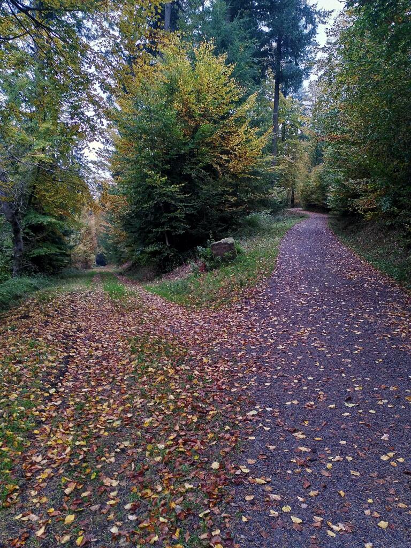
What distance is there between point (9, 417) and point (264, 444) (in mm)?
3619

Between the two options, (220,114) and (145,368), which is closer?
(145,368)

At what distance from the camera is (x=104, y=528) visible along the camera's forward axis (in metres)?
2.95

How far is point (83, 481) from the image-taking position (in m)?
3.52

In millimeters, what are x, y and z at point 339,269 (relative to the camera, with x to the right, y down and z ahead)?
(4842, -164, 11227)

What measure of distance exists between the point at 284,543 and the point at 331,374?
9.97 ft

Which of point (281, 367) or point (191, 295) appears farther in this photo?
point (191, 295)

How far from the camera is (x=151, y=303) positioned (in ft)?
34.7

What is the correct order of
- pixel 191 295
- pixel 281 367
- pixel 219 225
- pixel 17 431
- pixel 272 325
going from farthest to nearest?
pixel 219 225, pixel 191 295, pixel 272 325, pixel 281 367, pixel 17 431

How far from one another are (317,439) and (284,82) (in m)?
28.3

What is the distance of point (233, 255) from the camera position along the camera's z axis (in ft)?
41.1

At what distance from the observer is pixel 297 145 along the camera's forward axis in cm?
3369

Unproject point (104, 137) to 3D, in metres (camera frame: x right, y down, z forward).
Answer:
(-2.28, -3.07, 7.00)

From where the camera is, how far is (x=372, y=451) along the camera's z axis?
11.8 feet

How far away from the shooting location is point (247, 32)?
65.6 feet

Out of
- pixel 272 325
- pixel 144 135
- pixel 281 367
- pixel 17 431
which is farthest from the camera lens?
pixel 144 135

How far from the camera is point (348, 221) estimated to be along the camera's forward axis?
19094 mm

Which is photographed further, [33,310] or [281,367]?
[33,310]

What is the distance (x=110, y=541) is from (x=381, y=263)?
36.4 ft

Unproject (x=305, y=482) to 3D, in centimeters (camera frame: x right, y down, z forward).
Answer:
(105, 218, 325)

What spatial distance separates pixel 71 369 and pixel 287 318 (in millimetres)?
5040

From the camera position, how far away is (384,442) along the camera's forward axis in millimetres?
3689

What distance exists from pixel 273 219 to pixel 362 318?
16865mm
